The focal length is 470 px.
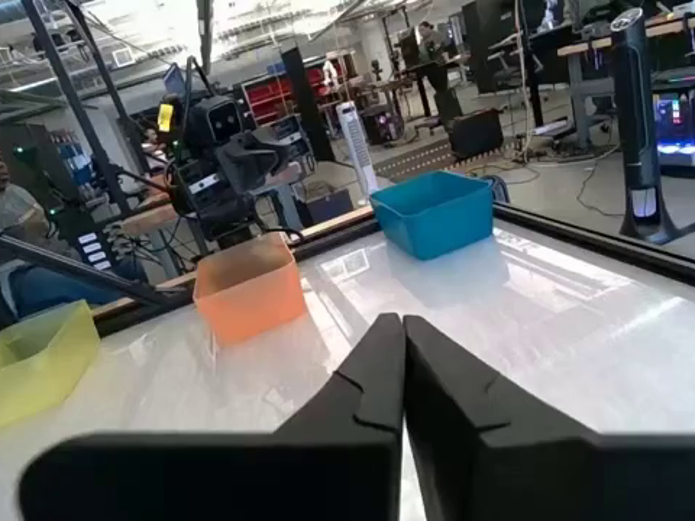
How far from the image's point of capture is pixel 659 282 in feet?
1.340

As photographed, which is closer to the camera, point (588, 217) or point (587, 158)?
point (588, 217)

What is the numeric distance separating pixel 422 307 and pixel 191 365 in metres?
0.269

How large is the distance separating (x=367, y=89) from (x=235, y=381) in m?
4.473

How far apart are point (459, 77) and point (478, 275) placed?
470.4 cm

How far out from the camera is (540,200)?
3.099 m

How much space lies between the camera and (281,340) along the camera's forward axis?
0.527m

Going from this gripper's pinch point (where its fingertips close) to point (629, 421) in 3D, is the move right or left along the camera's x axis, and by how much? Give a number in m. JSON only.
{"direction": "right", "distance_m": 0.164}

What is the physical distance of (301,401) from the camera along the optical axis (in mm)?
412

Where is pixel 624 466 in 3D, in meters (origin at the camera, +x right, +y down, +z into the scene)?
(0.021, 0.015, 0.035)

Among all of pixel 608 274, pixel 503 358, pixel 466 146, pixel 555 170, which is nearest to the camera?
pixel 503 358

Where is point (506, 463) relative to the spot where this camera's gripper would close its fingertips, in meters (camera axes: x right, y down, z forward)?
(0.007, 0.004, -0.058)

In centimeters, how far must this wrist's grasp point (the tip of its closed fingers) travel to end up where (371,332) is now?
1.6

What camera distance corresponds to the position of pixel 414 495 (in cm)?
28.8

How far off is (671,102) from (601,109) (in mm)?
1067

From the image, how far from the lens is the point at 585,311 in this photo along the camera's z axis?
1.328 ft

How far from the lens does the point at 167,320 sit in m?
0.698

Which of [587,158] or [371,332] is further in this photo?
[587,158]

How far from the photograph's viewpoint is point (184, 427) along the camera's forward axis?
43.0cm

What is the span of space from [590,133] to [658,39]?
103.7cm

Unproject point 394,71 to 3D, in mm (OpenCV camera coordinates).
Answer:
(455, -1819, 4533)

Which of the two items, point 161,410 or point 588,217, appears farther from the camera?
point 588,217

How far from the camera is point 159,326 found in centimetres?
68.1

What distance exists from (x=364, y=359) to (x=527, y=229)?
0.571 m

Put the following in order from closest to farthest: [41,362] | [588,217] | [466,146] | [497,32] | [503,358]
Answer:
1. [503,358]
2. [41,362]
3. [588,217]
4. [497,32]
5. [466,146]

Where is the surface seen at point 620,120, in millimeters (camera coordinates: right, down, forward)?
(1215, -621, 2083)

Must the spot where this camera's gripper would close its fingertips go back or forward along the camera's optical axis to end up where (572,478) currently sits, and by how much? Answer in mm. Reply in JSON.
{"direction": "back", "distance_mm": 70}
